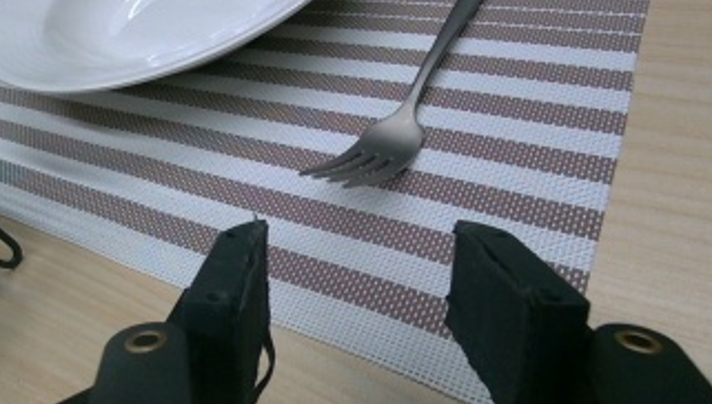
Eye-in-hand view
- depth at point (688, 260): 14.1 cm
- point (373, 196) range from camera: 17.3 cm
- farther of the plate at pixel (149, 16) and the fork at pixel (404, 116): The plate
